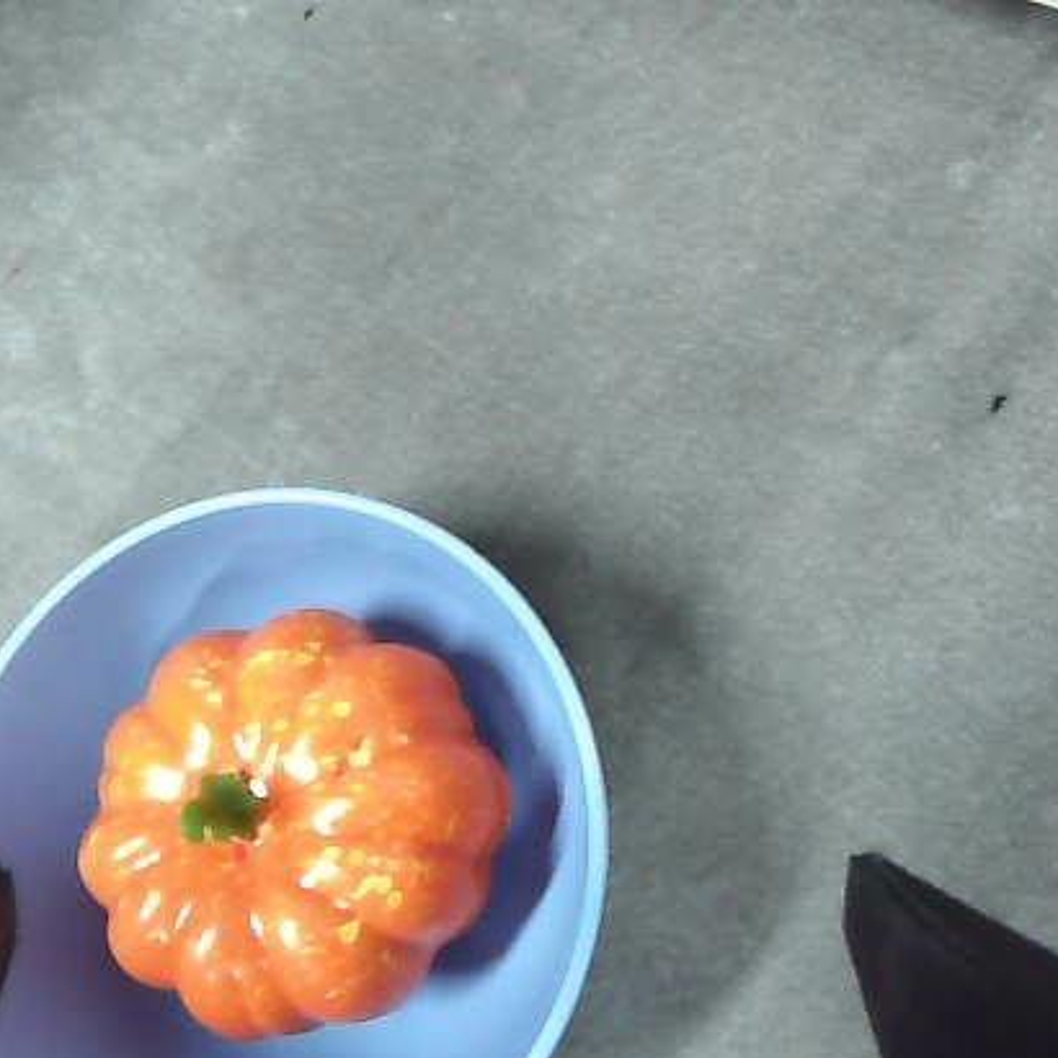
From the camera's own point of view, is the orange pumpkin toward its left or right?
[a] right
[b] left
b

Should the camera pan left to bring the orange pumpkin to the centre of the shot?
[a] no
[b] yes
b

